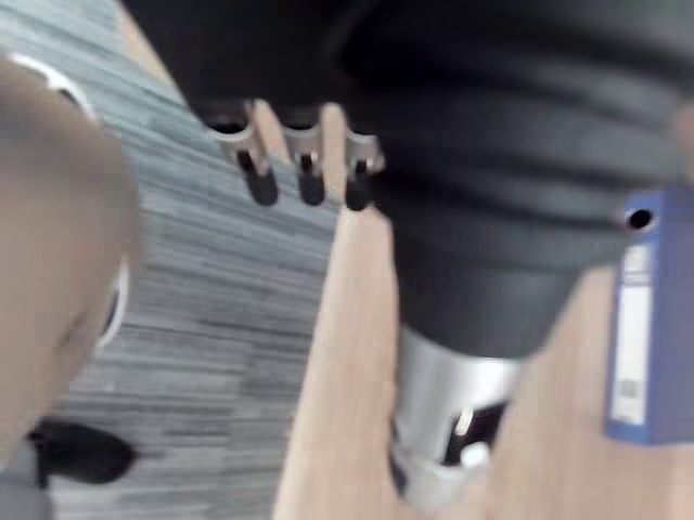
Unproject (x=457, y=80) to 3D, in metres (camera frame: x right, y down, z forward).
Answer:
(0.015, -0.028, 0.048)

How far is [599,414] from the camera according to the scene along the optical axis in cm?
32.0

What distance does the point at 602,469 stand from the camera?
0.317 m

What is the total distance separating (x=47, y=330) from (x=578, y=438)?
397mm

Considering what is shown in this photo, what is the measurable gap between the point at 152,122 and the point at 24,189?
514 millimetres

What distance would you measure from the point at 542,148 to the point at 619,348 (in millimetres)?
402

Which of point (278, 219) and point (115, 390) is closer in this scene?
point (115, 390)

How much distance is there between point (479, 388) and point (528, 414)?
27.3cm

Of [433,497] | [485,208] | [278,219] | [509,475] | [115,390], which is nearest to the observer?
[485,208]

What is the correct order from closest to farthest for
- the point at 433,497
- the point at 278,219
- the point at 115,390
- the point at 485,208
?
the point at 485,208 → the point at 433,497 → the point at 115,390 → the point at 278,219

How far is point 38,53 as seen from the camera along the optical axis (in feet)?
1.572

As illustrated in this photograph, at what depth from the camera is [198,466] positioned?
55.6cm

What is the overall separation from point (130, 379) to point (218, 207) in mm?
313

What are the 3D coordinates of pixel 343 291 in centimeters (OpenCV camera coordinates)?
(-2.3, 4.4, 65.7)

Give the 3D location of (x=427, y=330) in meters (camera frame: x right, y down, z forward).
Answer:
(0.014, 0.012, 0.064)

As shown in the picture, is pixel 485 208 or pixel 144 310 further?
pixel 144 310

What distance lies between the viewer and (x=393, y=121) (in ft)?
0.176

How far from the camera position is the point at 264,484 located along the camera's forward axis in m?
0.606

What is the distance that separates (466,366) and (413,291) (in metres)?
0.018

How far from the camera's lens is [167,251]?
21.57 inches

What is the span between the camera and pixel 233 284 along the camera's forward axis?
59.5 cm

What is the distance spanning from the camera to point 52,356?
0.148 metres

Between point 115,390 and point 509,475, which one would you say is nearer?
point 509,475
